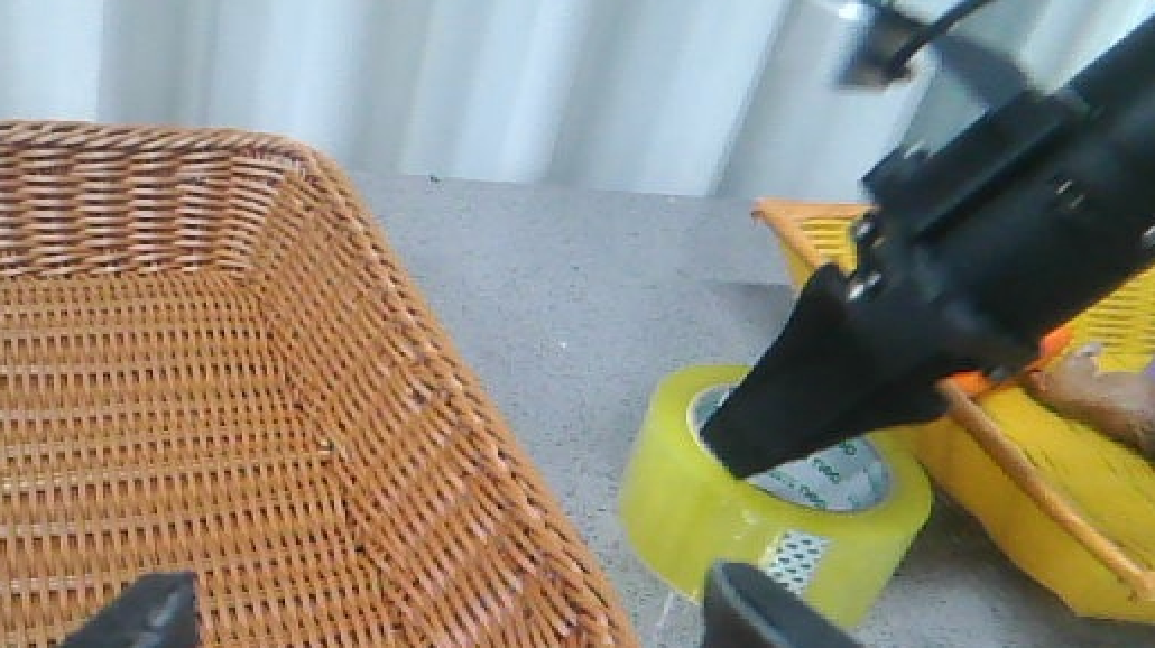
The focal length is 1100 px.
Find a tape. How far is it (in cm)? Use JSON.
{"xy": [830, 519], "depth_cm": 38.6}
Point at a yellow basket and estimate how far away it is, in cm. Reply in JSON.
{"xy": [1014, 463], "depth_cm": 41.7}
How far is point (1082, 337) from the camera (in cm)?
63.3
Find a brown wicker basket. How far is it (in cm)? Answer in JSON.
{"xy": [48, 362], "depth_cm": 41.4}
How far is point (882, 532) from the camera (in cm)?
38.9
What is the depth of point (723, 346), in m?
0.572
